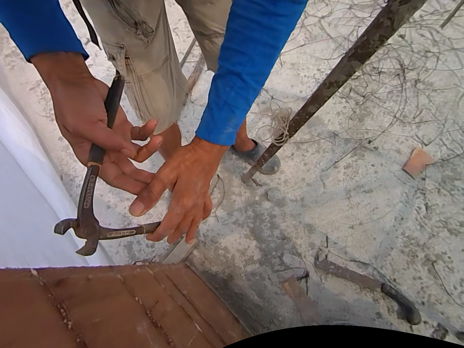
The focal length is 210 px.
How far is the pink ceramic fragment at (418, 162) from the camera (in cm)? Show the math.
Edge pixels: (426, 151), (407, 173)
True size ≈ 13.1 cm
Size in pixels = √((426 − 407)² + (173 − 151)²) = 29 px
Distance = focal length × true size / size in pixels = 210 × 13.1 / 29 = 94.9 cm
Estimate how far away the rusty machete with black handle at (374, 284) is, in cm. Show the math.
Edge pixels: (316, 260), (420, 321)
True size ≈ 44.2 cm
Size in pixels = √((420 − 316)² + (321 − 260)²) = 121 px
Distance = focal length × true size / size in pixels = 210 × 44.2 / 121 = 76.7 cm
